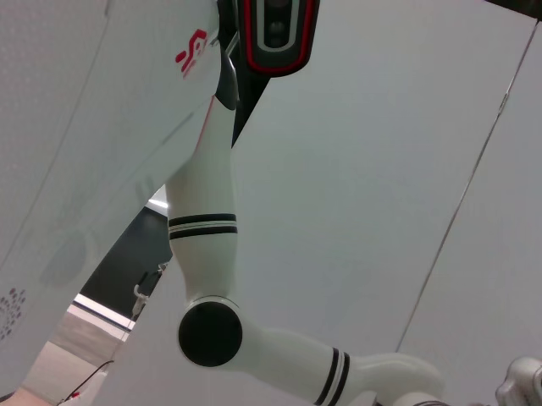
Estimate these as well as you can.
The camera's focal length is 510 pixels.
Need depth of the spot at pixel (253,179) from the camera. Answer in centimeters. around 89.7 centimeters
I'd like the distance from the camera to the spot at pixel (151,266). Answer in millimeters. around 3989 millimeters
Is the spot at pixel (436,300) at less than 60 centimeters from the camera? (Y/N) N
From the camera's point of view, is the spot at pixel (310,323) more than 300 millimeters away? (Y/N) Y
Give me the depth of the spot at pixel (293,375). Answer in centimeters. around 51.4 centimeters
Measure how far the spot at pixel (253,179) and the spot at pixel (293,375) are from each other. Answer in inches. around 17.4 inches
